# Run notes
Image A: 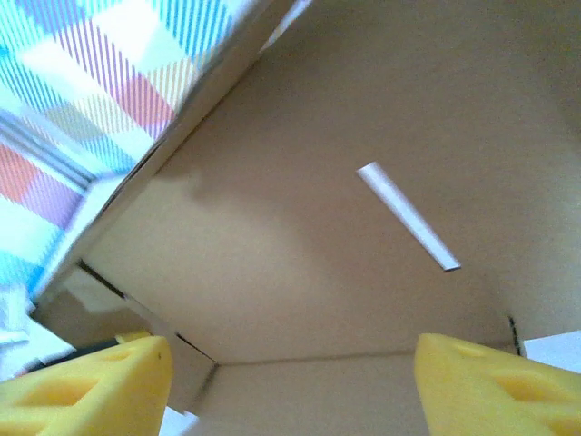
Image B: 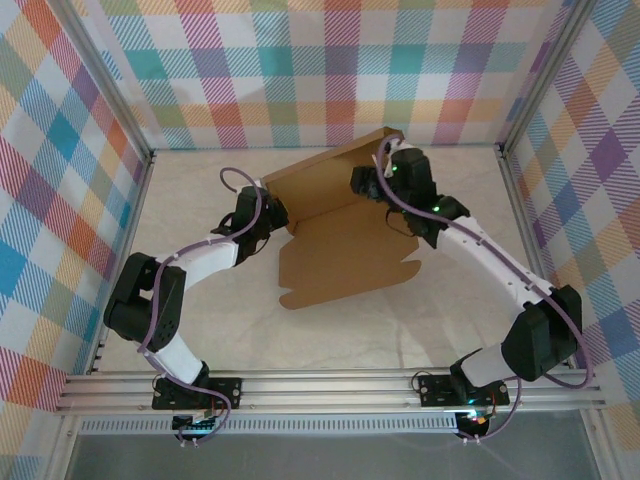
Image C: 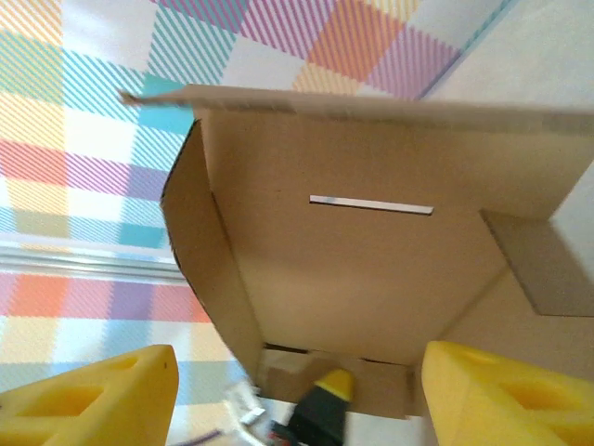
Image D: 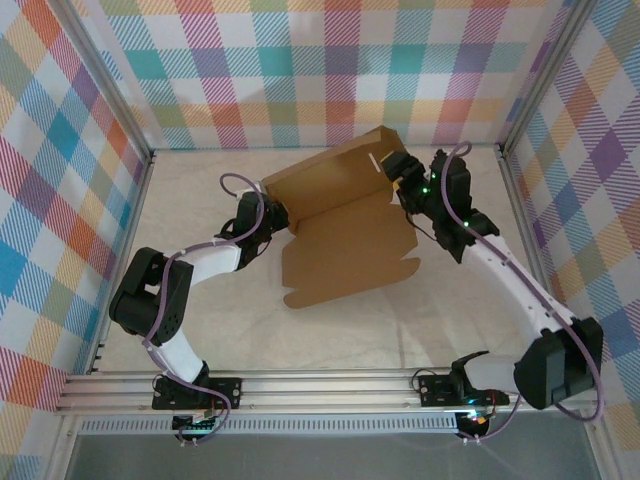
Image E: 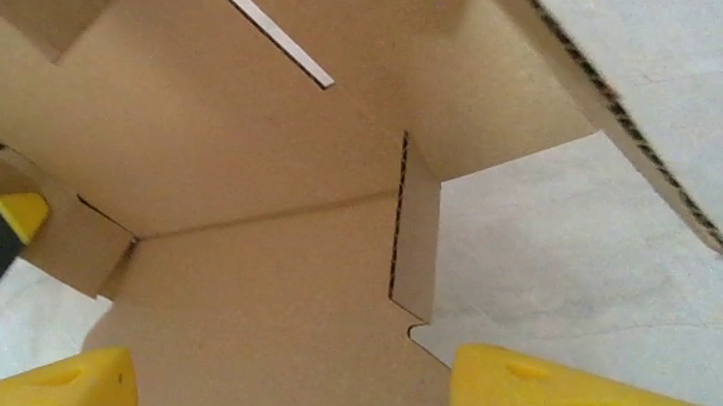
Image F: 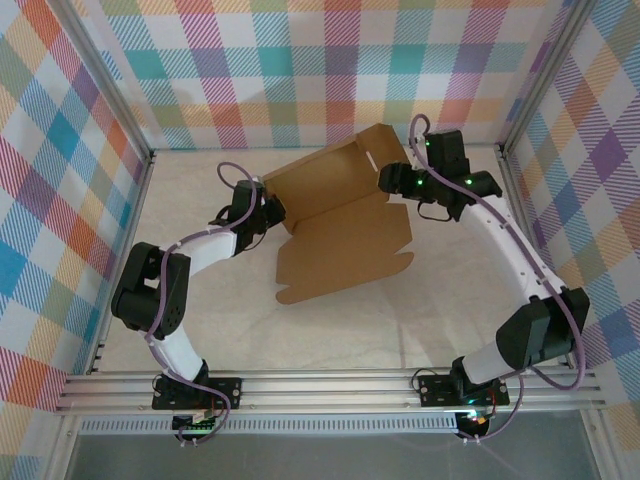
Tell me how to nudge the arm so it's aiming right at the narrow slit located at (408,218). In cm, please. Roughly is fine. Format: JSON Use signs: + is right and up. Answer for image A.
{"right_cm": 4, "up_cm": 2}
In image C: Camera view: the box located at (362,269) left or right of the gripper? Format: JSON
{"value": "right"}
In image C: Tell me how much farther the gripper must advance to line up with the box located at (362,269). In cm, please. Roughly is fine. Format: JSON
{"value_cm": 12}
